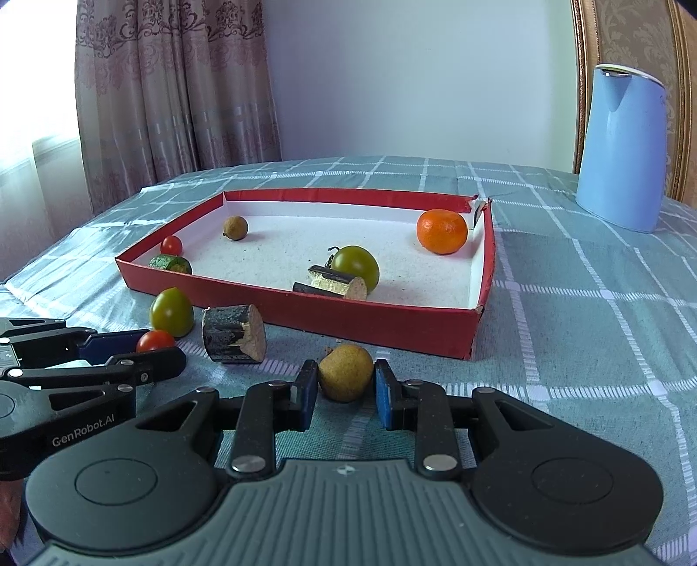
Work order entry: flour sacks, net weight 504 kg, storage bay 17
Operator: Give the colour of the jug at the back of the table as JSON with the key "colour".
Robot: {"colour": "blue"}
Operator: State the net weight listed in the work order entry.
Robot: 504 kg
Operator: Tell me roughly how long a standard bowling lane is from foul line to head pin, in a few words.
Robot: 60 feet (about 18.3 metres)
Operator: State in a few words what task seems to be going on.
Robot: sorting small produce with a gripper
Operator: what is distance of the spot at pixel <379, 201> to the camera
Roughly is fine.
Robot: approximately 34 cm
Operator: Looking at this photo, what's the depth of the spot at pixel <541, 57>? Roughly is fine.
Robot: approximately 69 cm
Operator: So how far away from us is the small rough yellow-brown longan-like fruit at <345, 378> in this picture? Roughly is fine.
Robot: approximately 13 cm
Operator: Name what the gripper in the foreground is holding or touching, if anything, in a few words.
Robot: a small round yellow-brown fruit
